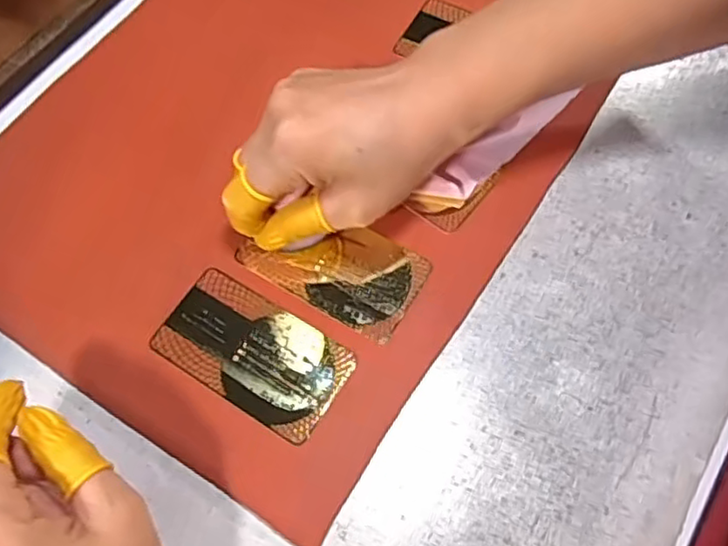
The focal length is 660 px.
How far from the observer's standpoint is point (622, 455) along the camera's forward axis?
289mm

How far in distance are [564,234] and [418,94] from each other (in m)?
0.112

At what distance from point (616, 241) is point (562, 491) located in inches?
5.03

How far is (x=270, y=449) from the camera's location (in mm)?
281

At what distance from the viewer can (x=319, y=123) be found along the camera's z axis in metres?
0.267

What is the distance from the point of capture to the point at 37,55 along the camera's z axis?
0.361 m

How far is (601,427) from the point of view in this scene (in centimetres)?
29.5

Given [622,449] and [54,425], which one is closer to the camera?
[54,425]

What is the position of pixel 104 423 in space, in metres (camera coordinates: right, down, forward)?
(-0.117, 0.068, 0.291)

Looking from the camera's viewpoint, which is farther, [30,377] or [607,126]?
[607,126]

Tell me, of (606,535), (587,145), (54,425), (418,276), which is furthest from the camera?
(587,145)

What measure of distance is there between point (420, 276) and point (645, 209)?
0.411 ft

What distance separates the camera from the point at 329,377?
29.4 centimetres

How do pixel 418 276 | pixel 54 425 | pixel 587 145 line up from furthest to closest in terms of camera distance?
pixel 587 145, pixel 418 276, pixel 54 425

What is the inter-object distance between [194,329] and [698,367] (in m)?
0.233

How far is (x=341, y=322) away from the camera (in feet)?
1.001

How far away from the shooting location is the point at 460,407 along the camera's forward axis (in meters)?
0.297

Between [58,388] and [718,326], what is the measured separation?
0.310 m

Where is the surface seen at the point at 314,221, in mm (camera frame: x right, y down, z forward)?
(-23, -24, 298)

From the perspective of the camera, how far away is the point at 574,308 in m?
0.319

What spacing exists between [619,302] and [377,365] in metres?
0.121

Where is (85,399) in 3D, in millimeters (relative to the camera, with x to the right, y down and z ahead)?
(-128, 58, 296)

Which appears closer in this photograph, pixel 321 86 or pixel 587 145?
pixel 321 86
